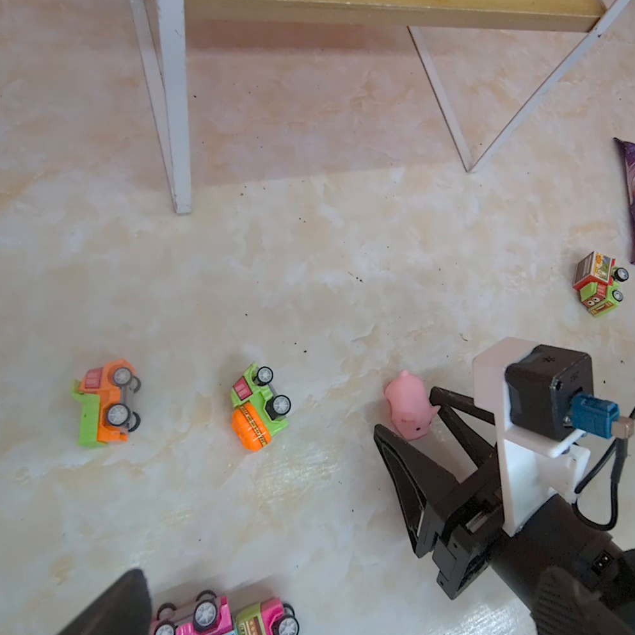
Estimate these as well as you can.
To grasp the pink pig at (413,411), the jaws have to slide right.
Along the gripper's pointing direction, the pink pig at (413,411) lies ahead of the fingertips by 20.7 centimetres.
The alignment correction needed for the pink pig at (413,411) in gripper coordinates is 5.4 centimetres right and 10.2 centimetres down.
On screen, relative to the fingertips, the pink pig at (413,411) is higher.
